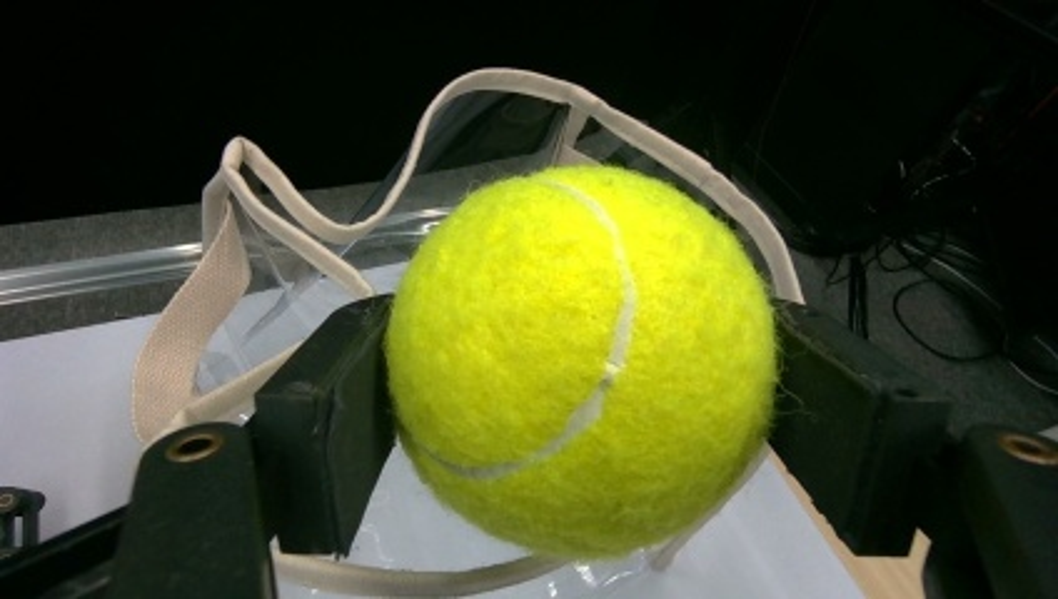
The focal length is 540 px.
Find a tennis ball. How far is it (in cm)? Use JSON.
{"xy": [582, 330], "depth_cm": 6.8}
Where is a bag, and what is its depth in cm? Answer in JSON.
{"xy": [298, 255], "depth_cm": 22.7}
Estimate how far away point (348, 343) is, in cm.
8.0
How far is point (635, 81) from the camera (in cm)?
140.6
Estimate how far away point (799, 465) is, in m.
0.08
